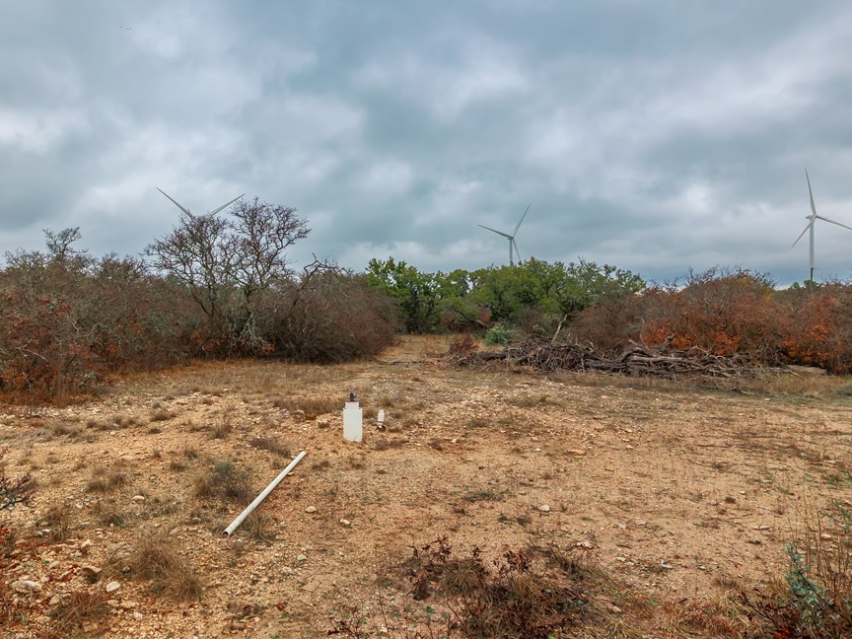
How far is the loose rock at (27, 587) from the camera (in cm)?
290.8
